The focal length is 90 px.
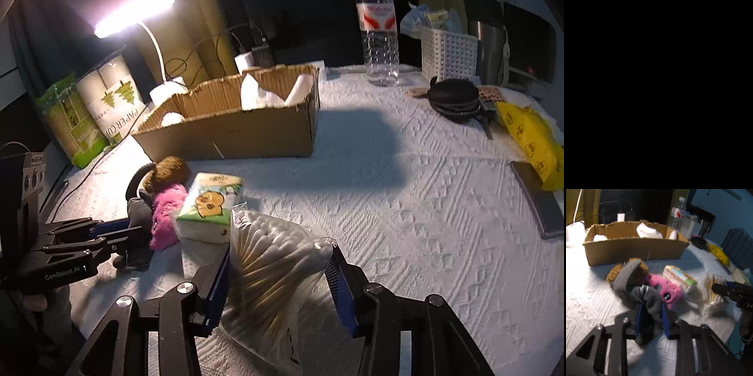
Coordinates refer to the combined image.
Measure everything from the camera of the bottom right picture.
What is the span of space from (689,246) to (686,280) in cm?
29.2

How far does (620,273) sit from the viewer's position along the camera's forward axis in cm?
11.4

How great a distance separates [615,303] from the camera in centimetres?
12.8

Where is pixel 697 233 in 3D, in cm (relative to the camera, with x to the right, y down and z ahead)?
(25.0, -31.0, 46.3)

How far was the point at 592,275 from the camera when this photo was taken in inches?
5.66

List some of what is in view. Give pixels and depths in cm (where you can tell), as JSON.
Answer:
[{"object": "grey glove", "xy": [647, 298], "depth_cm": 11.0}, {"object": "counter", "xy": [572, 290]}]

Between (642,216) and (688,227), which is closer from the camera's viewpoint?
(688,227)

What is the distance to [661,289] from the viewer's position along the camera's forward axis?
0.135 meters

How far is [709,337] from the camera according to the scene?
0.056m

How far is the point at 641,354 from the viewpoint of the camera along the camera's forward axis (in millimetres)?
91

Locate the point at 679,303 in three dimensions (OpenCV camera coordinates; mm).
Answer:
(39, 39, 165)

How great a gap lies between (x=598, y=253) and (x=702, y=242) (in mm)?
434

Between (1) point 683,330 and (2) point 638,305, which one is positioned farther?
(2) point 638,305

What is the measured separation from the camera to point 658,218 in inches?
30.92

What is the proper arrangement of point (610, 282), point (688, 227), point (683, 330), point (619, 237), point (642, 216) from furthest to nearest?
1. point (642, 216)
2. point (688, 227)
3. point (619, 237)
4. point (610, 282)
5. point (683, 330)

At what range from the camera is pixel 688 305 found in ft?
0.546

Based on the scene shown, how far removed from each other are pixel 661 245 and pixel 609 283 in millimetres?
135

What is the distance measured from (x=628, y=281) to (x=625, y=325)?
6.0cm
